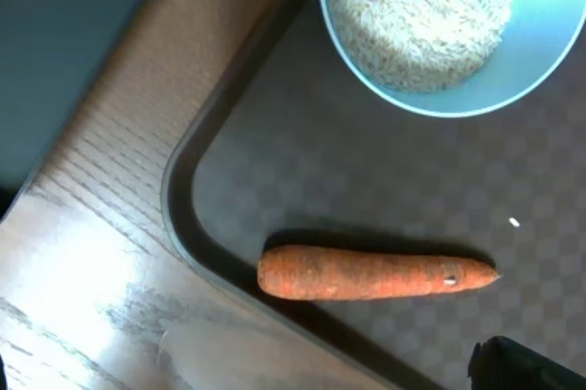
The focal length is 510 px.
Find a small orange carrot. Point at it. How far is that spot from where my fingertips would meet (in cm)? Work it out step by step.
Where the fingertips would meet: at (230, 367), depth: about 9.5 cm
Small orange carrot: at (304, 273), depth: about 25.1 cm
Forward = object depth - fingertip depth = 25.1 - 9.5 = 15.6 cm
Right of the fingertips: about 3.6 cm
Down from the fingertips: about 0.8 cm
Total distance = sqrt(forward^2 + right^2 + down^2) = sqrt(15.6^2 + 3.6^2 + 0.8^2) = 16.0 cm
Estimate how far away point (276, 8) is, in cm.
25.7
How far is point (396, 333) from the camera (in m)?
0.29
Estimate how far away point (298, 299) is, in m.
0.28
